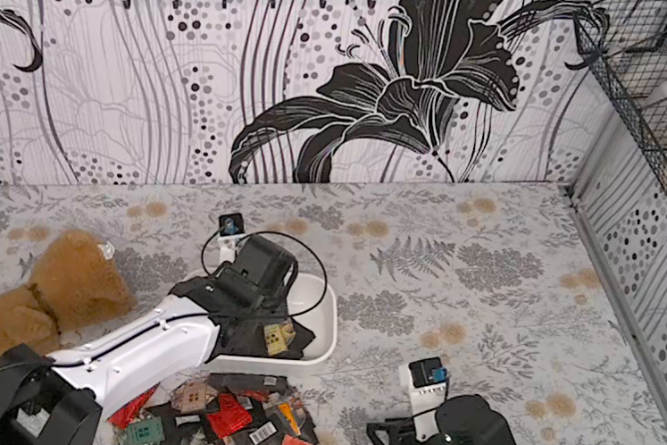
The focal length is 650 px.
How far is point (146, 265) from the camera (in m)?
1.127
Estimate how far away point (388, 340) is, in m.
1.033
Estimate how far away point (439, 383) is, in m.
0.758
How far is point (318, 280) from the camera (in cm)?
101.5
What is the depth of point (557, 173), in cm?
125.6
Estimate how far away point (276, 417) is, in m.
0.924
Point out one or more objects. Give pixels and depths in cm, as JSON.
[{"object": "brown teddy bear", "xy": [77, 281], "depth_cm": 96.9}, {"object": "shiny red foil tea bag", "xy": [130, 410], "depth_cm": 93.1}, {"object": "white storage box", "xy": [312, 298], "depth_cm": 107.7}]
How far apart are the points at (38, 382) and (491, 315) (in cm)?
78.2
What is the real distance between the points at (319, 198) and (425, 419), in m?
0.539
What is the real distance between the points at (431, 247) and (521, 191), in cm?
24.0
